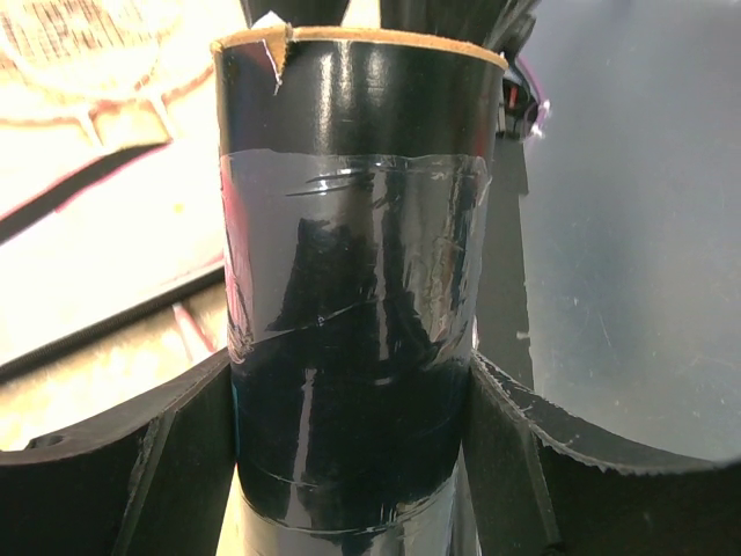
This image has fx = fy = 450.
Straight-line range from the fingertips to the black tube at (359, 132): 0.086 meters.
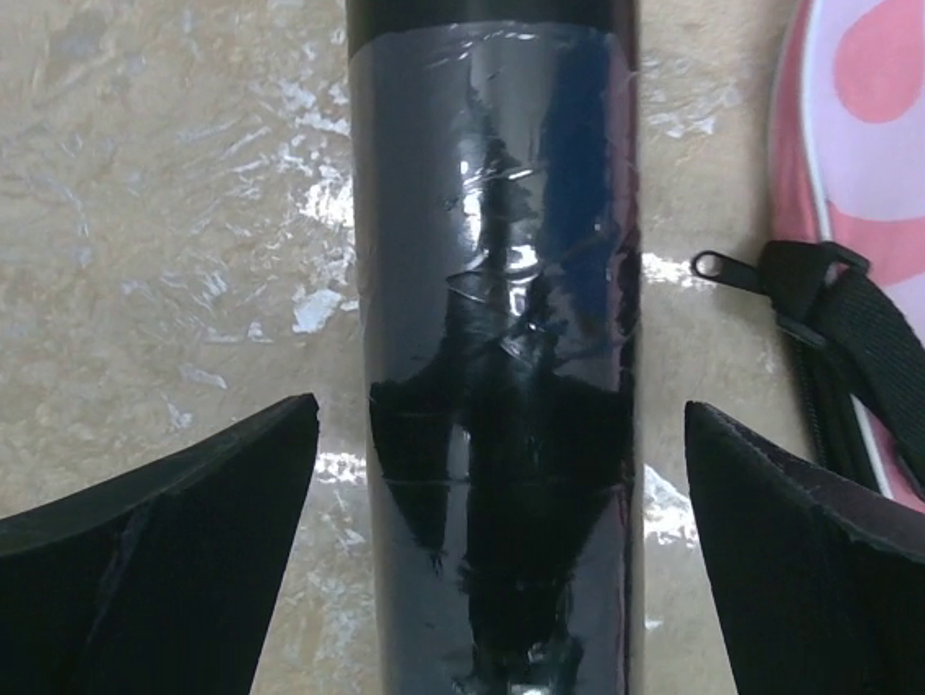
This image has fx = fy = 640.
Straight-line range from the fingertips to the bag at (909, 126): 0.126 meters.
